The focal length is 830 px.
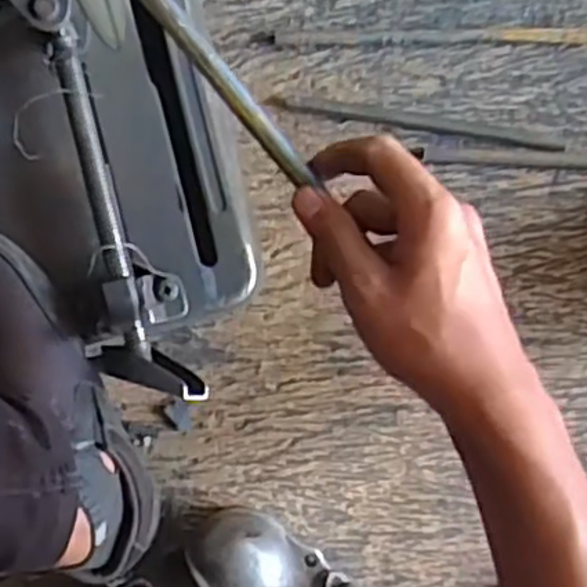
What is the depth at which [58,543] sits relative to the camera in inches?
19.79

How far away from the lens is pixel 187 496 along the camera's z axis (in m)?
0.666

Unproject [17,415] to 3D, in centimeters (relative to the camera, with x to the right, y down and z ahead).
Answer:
(-16.6, 7.3, 49.2)

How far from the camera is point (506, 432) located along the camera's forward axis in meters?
0.330

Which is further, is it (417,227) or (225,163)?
(225,163)

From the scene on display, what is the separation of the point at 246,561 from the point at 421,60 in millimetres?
409

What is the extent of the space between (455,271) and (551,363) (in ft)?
1.206

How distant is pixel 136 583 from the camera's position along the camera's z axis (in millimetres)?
625

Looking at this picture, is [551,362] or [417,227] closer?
[417,227]

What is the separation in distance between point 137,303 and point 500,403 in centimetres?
27.3

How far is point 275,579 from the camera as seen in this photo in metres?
0.609

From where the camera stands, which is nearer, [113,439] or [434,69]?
[113,439]

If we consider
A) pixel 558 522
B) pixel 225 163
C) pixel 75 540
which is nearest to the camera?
pixel 558 522

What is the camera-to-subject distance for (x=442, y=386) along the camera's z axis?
13.48 inches

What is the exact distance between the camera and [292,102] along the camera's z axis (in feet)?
2.151

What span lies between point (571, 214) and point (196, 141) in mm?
304

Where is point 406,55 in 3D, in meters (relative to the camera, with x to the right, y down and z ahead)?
(0.089, -0.188, 0.667)

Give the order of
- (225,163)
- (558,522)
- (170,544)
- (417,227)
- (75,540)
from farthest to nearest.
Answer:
(170,544) > (225,163) > (75,540) > (417,227) > (558,522)

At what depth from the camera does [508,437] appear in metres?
0.329

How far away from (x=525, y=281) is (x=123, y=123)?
0.336m

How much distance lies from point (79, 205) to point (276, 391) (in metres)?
0.215

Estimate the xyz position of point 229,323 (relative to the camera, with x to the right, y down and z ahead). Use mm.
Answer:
(-51, 24, 665)

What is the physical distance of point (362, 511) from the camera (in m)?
0.675
